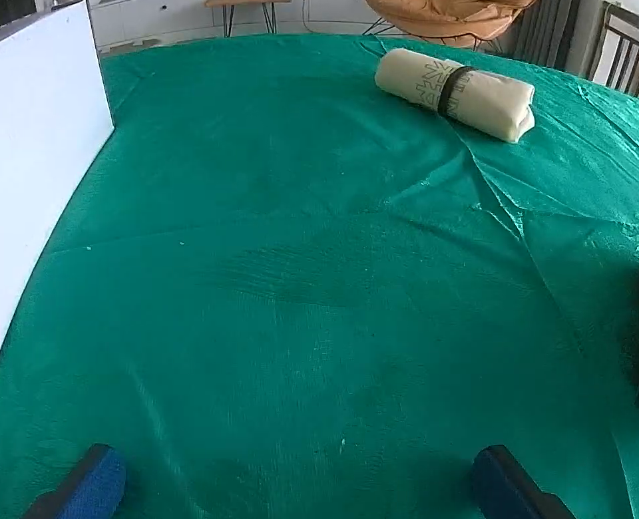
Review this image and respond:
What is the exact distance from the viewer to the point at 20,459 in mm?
95

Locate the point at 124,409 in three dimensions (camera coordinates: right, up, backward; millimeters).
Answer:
(-62, -46, -112)

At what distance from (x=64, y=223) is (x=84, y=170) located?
1.92 inches

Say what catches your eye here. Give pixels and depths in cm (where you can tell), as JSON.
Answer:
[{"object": "black band", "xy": [446, 96]}, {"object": "green tablecloth", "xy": [291, 287], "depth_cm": 15.1}]

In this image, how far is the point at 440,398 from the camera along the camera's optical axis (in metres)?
0.121

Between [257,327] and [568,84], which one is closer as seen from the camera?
[257,327]

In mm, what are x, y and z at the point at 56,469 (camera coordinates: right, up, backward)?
(-82, -62, -95)

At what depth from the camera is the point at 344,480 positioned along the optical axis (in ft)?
0.332

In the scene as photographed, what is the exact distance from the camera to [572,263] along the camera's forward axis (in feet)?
0.566

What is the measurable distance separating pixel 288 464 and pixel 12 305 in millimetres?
133

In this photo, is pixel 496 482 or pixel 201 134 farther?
pixel 201 134

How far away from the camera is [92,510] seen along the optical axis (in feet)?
0.244

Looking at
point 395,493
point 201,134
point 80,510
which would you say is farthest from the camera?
point 201,134

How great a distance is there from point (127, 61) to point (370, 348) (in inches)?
16.47

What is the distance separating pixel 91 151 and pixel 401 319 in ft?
0.673

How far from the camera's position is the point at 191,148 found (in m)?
0.226

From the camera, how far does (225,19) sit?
7.273 feet

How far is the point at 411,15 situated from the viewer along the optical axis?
151.8cm
